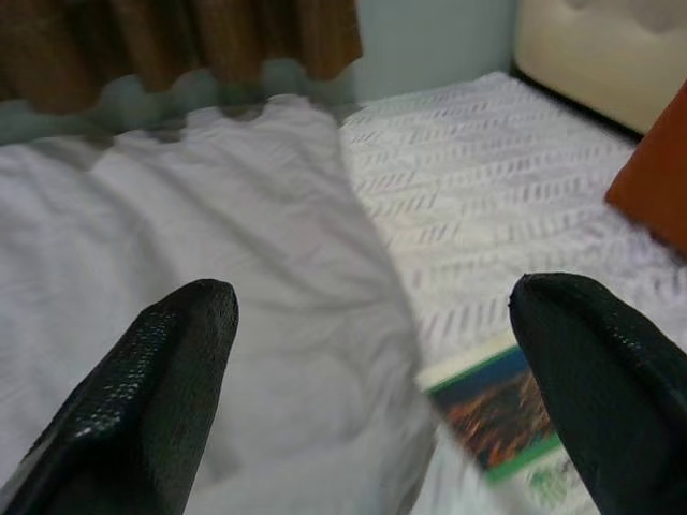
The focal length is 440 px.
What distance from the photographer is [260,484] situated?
0.247 metres

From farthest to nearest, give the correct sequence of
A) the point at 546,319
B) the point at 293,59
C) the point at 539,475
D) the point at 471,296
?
the point at 293,59, the point at 471,296, the point at 539,475, the point at 546,319

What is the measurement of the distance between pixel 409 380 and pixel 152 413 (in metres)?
0.289

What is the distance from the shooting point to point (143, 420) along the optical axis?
0.190 ft

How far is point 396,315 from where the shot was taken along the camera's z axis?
0.382 metres

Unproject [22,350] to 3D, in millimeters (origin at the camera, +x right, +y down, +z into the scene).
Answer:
(-304, 86, 395)

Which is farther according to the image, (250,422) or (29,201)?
(29,201)

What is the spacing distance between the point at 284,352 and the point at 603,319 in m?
0.313

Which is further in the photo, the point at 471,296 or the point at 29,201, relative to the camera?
the point at 29,201

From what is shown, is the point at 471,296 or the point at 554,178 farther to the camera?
the point at 554,178

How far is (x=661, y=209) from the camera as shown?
0.422m

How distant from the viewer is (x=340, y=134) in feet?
2.293

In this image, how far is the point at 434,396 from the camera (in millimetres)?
347

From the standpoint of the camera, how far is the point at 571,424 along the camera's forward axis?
80mm

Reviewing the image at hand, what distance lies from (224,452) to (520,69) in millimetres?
804

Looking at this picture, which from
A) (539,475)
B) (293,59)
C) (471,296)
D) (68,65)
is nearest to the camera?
(539,475)

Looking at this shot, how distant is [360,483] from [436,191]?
15.55 inches

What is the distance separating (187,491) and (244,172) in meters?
0.547

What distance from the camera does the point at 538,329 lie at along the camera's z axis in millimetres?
90

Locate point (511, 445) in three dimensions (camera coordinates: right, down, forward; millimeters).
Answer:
(116, 136, 311)

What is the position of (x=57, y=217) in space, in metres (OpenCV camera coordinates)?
(-0.373, -0.051, 0.545)

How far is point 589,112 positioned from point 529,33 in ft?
0.590

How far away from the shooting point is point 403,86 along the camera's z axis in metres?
0.806
